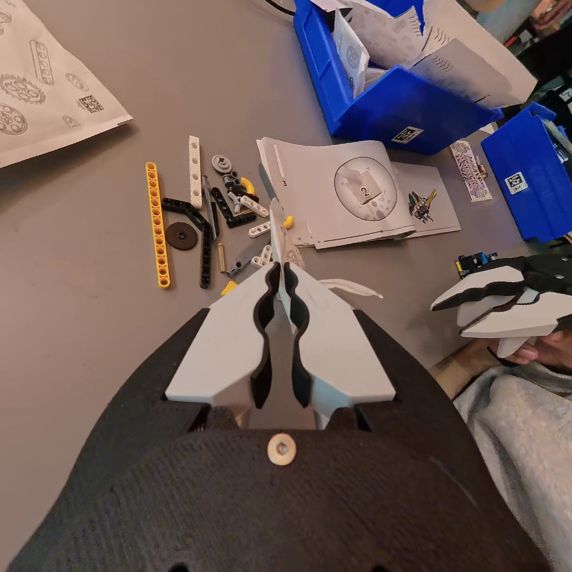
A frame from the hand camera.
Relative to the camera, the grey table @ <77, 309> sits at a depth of 6 inches.
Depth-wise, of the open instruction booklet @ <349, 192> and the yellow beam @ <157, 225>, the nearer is the yellow beam.
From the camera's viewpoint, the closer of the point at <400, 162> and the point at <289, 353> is the point at <289, 353>.
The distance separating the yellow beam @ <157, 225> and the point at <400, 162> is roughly 15 inches.
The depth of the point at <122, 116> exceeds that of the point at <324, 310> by 4 inches.
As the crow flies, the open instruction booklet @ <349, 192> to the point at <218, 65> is 8 inches.
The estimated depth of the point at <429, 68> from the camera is 10 inches.
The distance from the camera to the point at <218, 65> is 10 inches.
